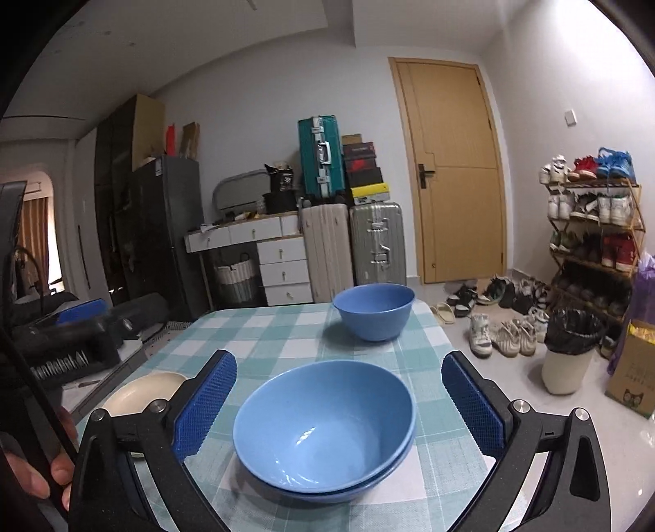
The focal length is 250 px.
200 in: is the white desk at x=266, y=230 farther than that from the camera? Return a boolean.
false
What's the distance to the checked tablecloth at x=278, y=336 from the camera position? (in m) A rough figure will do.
0.56
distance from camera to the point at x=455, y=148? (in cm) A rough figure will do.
180
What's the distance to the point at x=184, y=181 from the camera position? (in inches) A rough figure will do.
70
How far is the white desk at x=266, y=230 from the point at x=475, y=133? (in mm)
2011
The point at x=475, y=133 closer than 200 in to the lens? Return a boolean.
true
